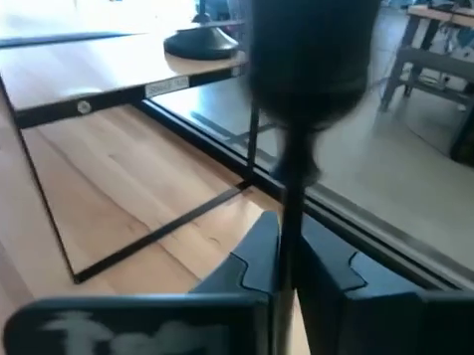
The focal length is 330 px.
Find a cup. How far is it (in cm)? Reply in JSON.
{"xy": [311, 57], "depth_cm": 6.6}
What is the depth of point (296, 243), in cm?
8.8
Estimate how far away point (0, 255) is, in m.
0.265
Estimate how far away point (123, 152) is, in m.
0.406
